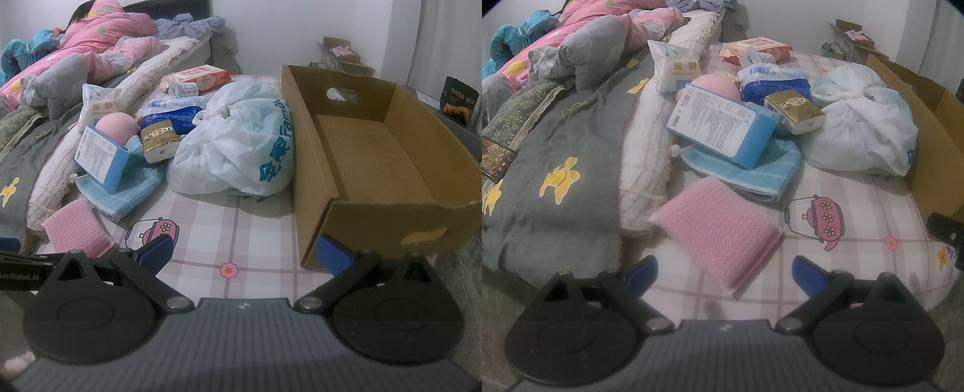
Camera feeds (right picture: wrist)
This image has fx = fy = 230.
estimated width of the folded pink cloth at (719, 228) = 10.8 centimeters
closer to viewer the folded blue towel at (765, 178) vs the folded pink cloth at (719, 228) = The folded pink cloth
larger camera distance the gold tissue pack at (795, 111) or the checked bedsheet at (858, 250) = The gold tissue pack
